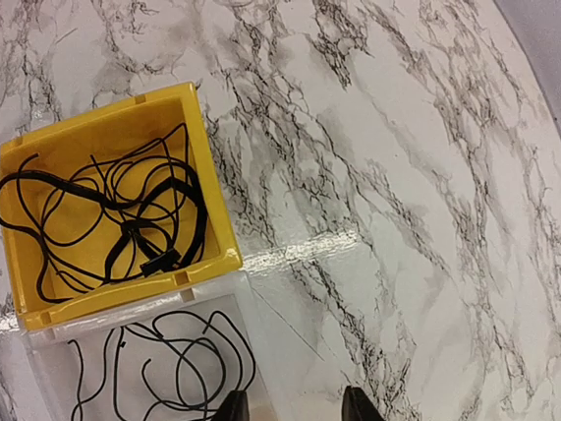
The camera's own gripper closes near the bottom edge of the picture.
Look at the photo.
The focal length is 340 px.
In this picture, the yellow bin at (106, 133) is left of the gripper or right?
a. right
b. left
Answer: b
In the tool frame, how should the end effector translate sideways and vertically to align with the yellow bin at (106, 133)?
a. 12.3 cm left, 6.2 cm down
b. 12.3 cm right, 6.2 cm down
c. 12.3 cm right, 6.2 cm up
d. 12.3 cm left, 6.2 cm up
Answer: d
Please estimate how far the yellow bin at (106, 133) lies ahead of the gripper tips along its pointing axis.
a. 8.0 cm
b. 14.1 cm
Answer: b
